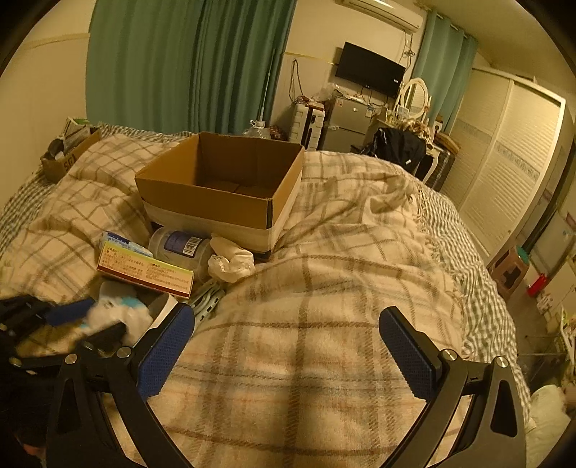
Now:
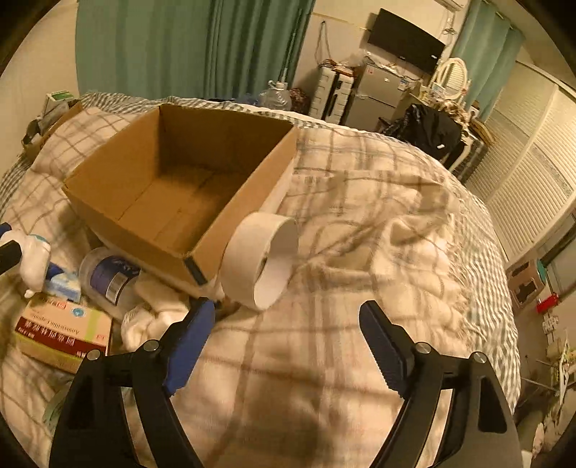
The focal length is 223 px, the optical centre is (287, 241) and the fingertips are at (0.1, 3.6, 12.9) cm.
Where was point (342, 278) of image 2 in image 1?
[346, 228]
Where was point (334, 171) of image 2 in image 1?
[326, 178]
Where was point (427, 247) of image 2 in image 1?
[397, 215]
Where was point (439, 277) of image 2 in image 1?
[409, 229]
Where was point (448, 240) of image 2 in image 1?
[412, 213]
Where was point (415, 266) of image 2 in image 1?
[390, 225]
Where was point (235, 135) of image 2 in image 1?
[258, 154]
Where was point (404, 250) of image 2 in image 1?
[381, 216]
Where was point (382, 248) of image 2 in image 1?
[366, 212]
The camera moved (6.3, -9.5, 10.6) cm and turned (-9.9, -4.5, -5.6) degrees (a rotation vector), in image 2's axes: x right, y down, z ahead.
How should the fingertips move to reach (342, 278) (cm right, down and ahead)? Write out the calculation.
In image 1: (346, 228)
Lens distortion: small
Without the rotation = (346, 228) rotated by (9.9, 4.5, 5.6) degrees = (370, 195)
Shift in y = 195 − 278 = -83 px
Pixels from centre = 195 − 241 = -46 px
Depth = (focal length × move down − pixels from centre × move ahead) ÷ shift = (223 × (-9.5) − (-46) × 10.6) ÷ (-83) = (-2118.5 − (-487.6)) ÷ (-83) = -1630.9 ÷ (-83) = 19.6 cm
Right of the camera ≈ 5.0 cm
Down from the camera ≈ 3.4 cm
Offset = (right, down, depth) − fingertips = (5.0, 3.4, 19.6) − (0.1, 3.6, 12.9) = (4.9, -0.2, 6.7) cm
Between the fingers? no
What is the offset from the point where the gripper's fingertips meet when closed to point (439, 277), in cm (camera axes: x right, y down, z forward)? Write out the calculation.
In image 1: (409, 229)
Lens distortion: too large to triangulate
Estimated depth ≈ 20.7 cm
Right of the camera ≈ 17.3 cm
Down from the camera ≈ 4.0 cm
Offset = (right, down, depth) − fingertips = (17.3, 4.0, 20.7) − (0.1, 3.6, 12.9) = (17.2, 0.4, 7.8) cm
Between the fingers? no
